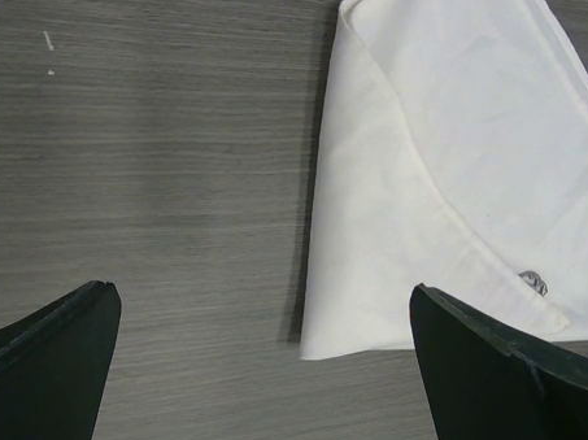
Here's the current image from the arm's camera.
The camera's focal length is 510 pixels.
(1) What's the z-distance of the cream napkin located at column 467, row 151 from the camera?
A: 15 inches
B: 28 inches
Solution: A: 15 inches
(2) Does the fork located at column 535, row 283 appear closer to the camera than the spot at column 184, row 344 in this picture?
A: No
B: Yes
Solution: A: No
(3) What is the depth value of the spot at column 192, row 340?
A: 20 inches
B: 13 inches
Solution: B: 13 inches
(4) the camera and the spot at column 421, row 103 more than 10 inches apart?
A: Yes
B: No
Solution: A: Yes
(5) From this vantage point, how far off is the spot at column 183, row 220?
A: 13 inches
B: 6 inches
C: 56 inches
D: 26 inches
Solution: A: 13 inches
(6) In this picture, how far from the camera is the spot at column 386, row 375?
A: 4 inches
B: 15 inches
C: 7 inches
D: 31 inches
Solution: B: 15 inches
